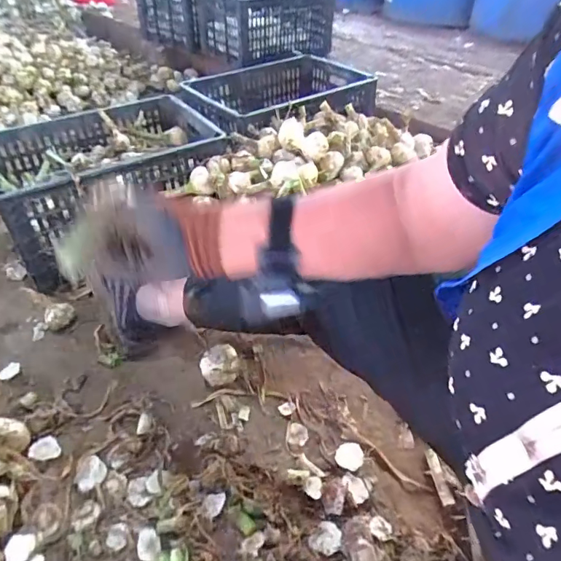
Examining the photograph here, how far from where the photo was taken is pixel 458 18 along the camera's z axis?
2.014m

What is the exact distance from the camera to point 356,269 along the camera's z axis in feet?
1.223

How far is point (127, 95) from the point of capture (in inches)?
62.59

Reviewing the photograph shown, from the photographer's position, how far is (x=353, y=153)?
0.922 metres

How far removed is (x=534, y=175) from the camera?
0.703 feet

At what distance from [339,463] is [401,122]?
3.051ft

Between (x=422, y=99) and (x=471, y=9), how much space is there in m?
1.029

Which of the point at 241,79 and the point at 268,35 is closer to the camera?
the point at 241,79

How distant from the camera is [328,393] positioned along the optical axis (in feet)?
2.275

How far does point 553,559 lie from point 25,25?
112.86 inches

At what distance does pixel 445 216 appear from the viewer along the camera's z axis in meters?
0.335

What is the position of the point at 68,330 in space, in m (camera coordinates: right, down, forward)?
(-0.378, 0.089, 0.781)

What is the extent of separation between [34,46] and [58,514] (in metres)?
1.666

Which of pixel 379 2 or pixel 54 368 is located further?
pixel 379 2

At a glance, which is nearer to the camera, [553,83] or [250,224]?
[553,83]

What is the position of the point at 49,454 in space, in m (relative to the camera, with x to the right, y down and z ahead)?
(-0.317, 0.240, 0.606)

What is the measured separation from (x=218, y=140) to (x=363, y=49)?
4.045 feet

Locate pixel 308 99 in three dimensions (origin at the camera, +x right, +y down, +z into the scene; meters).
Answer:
(0.066, -0.421, 1.003)

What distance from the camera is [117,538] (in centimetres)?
53.1

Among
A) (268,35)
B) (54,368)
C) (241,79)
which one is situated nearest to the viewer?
(54,368)

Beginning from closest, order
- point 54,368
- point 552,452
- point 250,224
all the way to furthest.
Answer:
point 552,452
point 250,224
point 54,368

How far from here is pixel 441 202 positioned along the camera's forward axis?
0.335 meters

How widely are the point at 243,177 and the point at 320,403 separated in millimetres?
435
